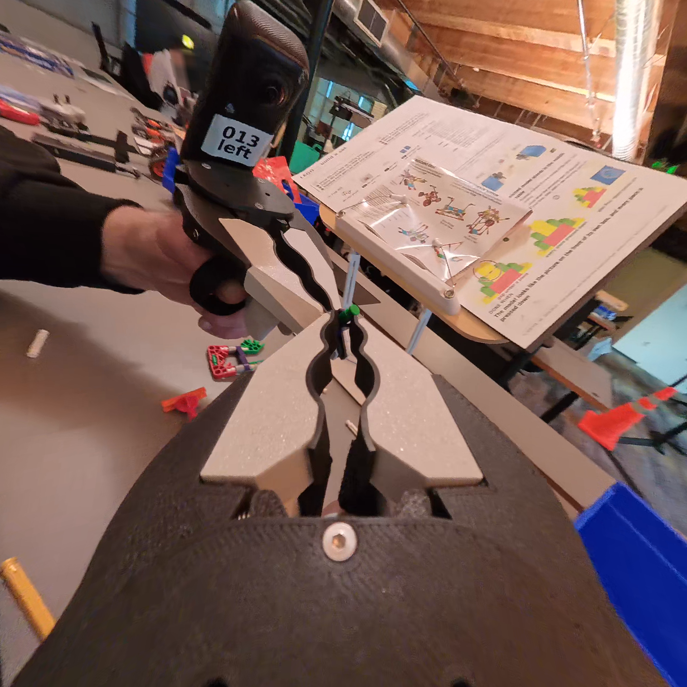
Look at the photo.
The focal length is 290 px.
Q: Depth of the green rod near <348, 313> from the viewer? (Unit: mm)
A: about 136 mm
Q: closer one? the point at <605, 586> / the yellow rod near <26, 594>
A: the yellow rod near <26, 594>
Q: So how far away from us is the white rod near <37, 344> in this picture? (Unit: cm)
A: about 25.9 cm
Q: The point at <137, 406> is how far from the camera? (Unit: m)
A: about 0.259 m
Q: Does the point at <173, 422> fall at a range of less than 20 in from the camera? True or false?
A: true
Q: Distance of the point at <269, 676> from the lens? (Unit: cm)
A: about 3.7 cm
